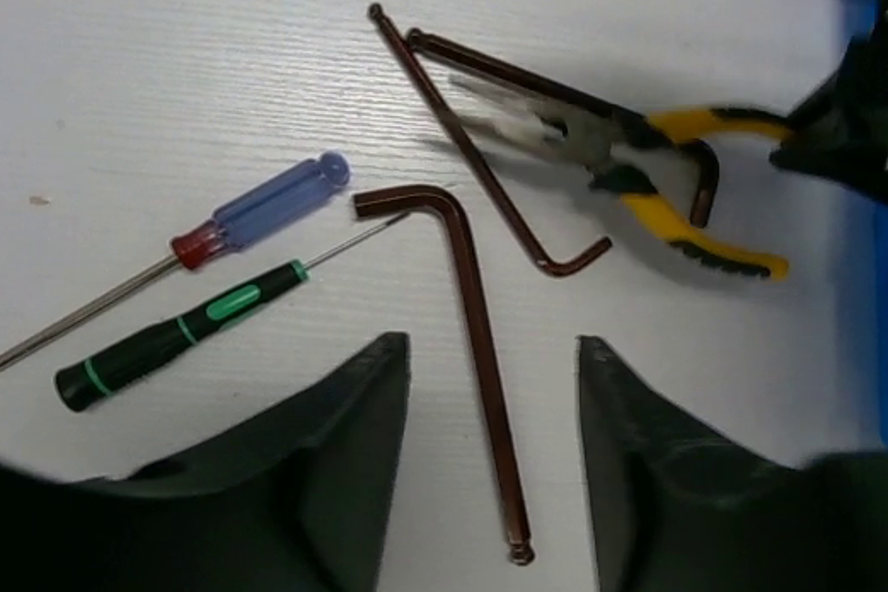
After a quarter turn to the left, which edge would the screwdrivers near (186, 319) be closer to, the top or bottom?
bottom

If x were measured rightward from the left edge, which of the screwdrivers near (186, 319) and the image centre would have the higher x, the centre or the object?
the centre

